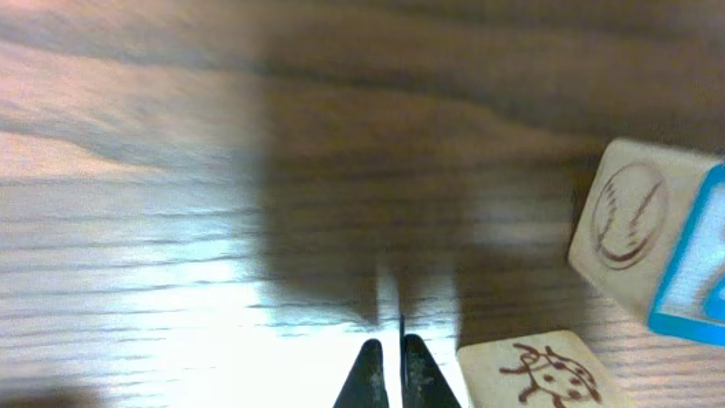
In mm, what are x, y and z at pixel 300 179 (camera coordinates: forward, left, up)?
(96, 13, 5)

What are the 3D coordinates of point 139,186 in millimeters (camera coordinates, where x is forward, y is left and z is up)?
(96, 47, 4)

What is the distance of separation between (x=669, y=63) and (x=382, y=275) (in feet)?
0.248

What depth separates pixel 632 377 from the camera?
10.8 centimetres

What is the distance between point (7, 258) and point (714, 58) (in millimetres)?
158

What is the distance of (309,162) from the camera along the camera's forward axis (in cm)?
9.5

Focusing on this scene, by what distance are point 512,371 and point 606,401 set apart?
0.062 feet

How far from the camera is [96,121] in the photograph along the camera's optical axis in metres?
0.093

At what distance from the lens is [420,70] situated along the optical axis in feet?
0.297

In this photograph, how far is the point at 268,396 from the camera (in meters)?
0.109

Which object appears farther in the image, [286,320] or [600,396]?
[286,320]

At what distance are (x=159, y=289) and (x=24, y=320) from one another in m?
0.033

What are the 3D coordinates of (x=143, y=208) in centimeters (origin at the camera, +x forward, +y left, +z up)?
(9.7, 4.7, -0.1)

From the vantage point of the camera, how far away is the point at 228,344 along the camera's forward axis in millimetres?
105

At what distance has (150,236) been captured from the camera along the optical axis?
0.325 feet

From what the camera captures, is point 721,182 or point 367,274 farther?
point 367,274

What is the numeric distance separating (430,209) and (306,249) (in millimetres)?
29

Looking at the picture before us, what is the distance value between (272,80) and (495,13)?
46 mm

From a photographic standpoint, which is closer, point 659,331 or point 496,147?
point 659,331

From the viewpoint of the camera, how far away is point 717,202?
0.217 feet

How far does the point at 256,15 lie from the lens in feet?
0.289
